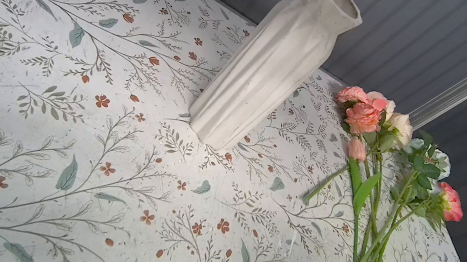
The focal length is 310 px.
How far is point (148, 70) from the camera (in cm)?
42.5
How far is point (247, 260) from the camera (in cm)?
36.7
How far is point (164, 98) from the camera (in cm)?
41.7
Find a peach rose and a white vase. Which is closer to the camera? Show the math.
Peach rose: pixel (364, 117), depth ≈ 66.4 cm
White vase: pixel (290, 44), depth ≈ 31.2 cm
Compare the depths: 31.2 < 66.4
Answer: white vase
